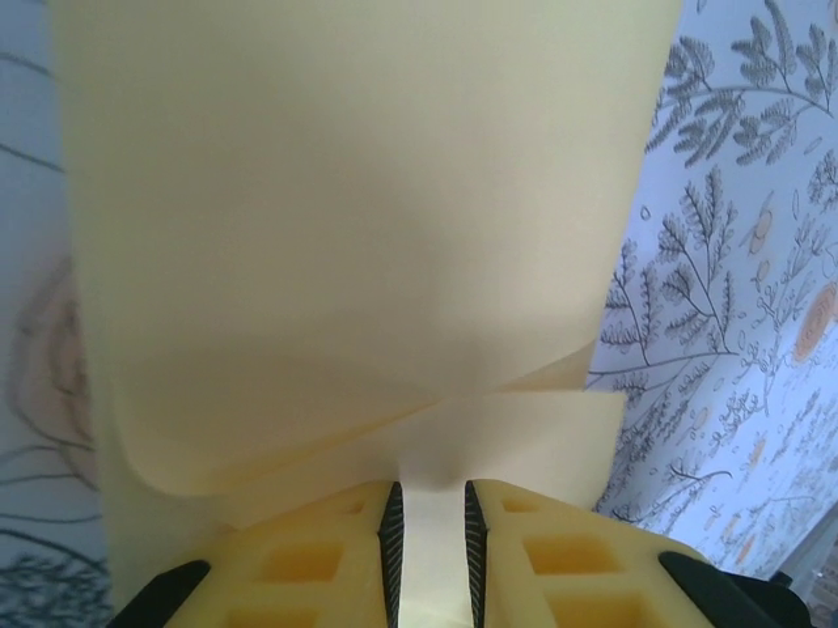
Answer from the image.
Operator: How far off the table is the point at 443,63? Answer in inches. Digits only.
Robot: 0.0
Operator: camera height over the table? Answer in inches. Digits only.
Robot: 2.4
